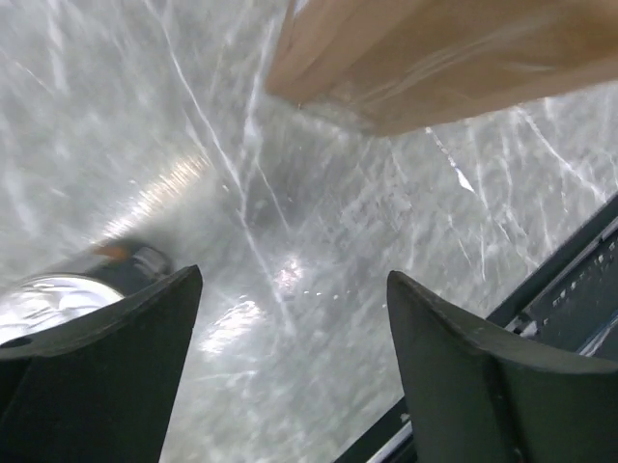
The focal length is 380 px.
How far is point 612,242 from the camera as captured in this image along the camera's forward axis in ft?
1.196

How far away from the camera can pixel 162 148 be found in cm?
27.3

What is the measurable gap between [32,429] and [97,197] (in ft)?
0.777

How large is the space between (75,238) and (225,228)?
106mm

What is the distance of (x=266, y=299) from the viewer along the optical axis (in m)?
0.304

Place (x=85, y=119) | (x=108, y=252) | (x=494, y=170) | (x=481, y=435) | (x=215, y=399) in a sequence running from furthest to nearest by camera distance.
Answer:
(x=494, y=170) > (x=215, y=399) > (x=85, y=119) > (x=108, y=252) > (x=481, y=435)

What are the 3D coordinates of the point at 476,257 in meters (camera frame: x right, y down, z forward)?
(0.151, 0.021, 0.337)

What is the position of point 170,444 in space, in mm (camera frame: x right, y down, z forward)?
(-112, 172, 305)

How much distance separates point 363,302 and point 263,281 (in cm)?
8.8

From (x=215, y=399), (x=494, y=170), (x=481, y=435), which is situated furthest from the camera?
(x=494, y=170)

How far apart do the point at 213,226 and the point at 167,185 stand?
0.146 feet

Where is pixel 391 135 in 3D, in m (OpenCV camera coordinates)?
(0.067, -0.079, 0.302)

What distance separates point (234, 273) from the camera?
11.63 inches

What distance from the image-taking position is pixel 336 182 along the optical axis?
30.2cm

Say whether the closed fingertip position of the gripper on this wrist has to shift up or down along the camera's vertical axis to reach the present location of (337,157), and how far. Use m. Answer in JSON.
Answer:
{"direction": "up", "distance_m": 0.078}

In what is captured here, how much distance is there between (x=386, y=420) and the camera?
34.4 cm

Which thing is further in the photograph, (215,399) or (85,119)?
(215,399)

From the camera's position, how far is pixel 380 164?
307 mm

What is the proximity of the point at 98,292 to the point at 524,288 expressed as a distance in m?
0.352

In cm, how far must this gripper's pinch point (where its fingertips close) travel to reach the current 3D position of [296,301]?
16.4

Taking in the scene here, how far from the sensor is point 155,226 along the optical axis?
0.916 feet

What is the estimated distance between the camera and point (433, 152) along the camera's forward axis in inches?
12.38

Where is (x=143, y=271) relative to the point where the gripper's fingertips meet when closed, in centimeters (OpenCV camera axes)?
(-9.3, 0.5, 7.8)

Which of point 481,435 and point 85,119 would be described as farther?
point 85,119

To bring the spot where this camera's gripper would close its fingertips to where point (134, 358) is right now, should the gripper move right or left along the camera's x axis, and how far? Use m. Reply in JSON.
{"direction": "left", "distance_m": 0.039}

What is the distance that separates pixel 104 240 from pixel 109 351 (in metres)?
0.217

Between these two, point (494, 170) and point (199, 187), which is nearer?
point (199, 187)
